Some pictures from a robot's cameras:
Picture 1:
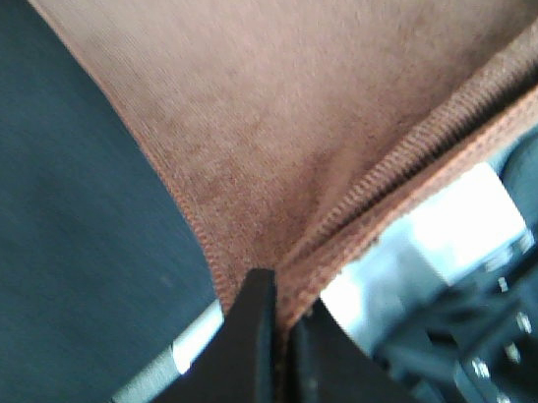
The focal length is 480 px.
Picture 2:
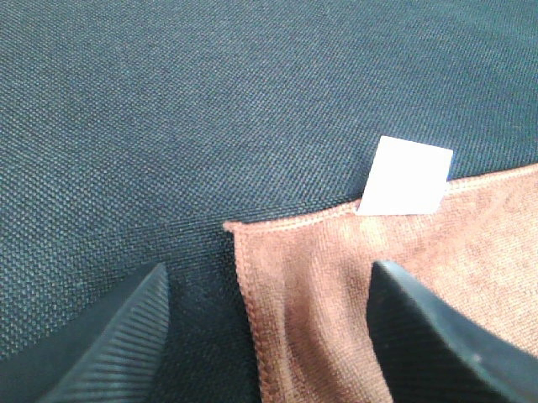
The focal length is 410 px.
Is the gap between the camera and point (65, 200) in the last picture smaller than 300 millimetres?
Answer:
yes
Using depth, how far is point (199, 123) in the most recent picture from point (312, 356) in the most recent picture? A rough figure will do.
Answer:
Looks like 93 millimetres.
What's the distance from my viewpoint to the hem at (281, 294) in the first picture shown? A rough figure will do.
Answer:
I'd estimate 104 millimetres.
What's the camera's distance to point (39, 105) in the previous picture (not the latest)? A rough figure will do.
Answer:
The depth is 288 millimetres.
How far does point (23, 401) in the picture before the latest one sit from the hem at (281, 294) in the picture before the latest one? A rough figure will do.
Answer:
They're about 269 millimetres apart.
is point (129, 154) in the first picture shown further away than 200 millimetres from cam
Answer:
yes
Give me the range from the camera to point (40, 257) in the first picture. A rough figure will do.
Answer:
Close to 297 millimetres.
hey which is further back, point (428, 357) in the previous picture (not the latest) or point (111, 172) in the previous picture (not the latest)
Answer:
That's point (428, 357) in the previous picture (not the latest).
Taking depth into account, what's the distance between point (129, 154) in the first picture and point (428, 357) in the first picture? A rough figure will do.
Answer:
approx 283 millimetres
